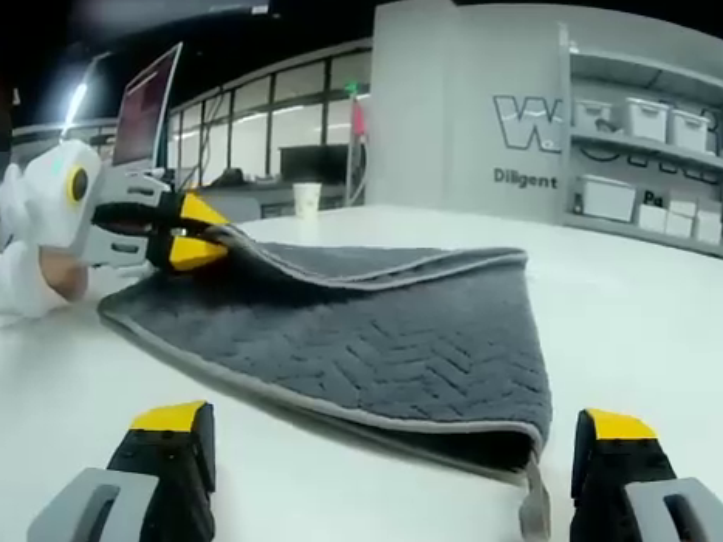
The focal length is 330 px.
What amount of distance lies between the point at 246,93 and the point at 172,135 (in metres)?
2.001

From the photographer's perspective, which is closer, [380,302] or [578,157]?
[380,302]

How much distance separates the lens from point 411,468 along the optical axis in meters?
0.121

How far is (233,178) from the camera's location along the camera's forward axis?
2677 mm

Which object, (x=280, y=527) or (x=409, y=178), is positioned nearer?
(x=280, y=527)

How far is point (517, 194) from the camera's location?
240.4 centimetres

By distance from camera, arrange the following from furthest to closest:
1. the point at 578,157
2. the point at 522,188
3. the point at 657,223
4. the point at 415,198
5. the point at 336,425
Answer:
the point at 415,198 → the point at 522,188 → the point at 578,157 → the point at 657,223 → the point at 336,425

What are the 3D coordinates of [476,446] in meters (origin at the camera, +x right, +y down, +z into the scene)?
(0.050, 0.080, 0.127)

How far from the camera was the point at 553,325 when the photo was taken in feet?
0.808

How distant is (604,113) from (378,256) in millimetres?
2149

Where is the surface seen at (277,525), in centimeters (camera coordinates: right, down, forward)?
(-3.2, 9.3, 9.0)

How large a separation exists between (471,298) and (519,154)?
2537 mm

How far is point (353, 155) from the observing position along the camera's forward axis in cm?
273.8

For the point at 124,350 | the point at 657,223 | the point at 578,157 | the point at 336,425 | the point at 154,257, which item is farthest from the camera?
the point at 578,157

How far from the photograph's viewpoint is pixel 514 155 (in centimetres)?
232.9

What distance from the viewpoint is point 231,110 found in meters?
4.429

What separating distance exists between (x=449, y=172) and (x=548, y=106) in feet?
3.422

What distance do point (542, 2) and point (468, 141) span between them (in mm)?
1551

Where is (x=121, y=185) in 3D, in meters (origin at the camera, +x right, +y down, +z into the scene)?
(-0.202, -0.069, 0.213)

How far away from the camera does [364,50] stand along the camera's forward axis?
319.3 centimetres

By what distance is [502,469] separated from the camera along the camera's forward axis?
113 mm

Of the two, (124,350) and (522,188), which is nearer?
(124,350)

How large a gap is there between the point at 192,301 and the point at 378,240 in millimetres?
377
